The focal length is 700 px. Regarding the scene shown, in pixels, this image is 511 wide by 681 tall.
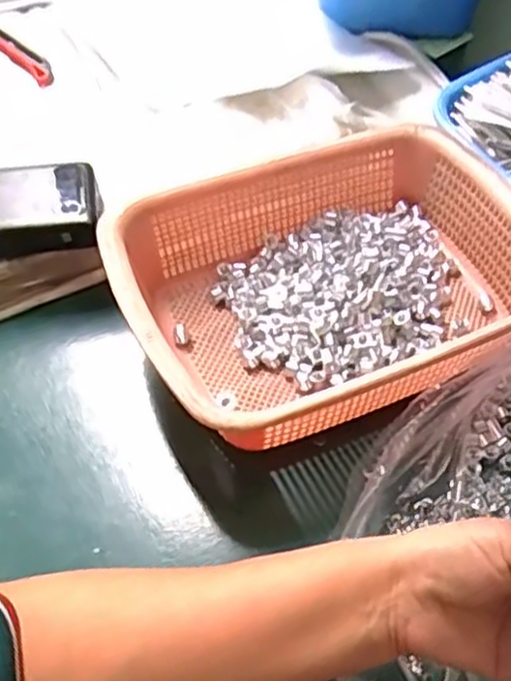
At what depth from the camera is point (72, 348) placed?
0.553 meters

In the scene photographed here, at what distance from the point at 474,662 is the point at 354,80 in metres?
0.581

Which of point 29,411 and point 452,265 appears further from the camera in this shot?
point 452,265

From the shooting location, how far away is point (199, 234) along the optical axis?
0.560 metres

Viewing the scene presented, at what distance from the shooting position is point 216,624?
328 mm

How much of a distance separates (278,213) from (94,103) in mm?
372

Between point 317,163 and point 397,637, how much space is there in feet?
1.219

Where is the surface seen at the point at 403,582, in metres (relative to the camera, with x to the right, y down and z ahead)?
(0.072, 0.119, 0.322)

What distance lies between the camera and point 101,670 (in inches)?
12.59

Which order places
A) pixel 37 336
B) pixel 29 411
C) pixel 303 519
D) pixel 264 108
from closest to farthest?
pixel 303 519 → pixel 29 411 → pixel 37 336 → pixel 264 108

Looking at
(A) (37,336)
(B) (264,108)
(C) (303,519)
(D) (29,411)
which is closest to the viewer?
(C) (303,519)

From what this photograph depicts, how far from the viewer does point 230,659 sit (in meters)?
0.323

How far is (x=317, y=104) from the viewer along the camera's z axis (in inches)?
26.19

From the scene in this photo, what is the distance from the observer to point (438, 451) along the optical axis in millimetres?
459

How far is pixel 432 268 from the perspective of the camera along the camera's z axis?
56.2cm

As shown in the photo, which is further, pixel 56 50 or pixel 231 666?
pixel 56 50

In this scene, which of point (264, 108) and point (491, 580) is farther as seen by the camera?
point (264, 108)

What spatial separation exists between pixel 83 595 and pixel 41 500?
0.129 meters

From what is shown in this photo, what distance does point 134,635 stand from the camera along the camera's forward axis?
327 millimetres

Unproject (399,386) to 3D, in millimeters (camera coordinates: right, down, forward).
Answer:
(101, 33, 484)

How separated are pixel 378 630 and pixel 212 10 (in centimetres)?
80.5

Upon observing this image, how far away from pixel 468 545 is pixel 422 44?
634 millimetres

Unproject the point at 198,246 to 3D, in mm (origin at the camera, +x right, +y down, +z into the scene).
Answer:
(-40, -68, 565)
